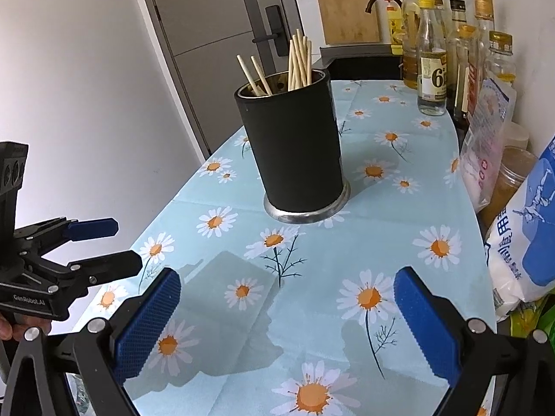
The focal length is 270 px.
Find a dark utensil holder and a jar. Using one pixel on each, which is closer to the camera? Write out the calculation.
Dark utensil holder: at (292, 130), depth ≈ 25.6 cm
Jar: at (503, 194), depth ≈ 20.3 cm
Depths: 20.3 < 25.6
Closer: jar
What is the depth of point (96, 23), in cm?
94.6
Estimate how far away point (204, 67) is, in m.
1.408
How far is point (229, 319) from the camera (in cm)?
24.3
